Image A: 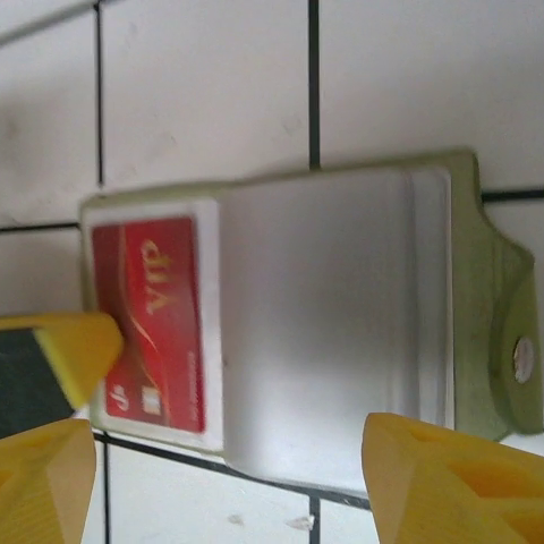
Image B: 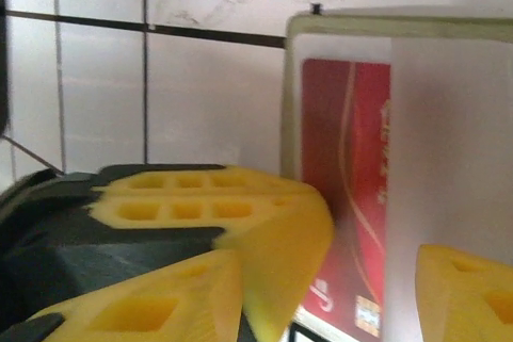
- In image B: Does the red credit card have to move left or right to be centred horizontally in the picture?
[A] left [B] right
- A
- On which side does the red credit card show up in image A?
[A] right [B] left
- B
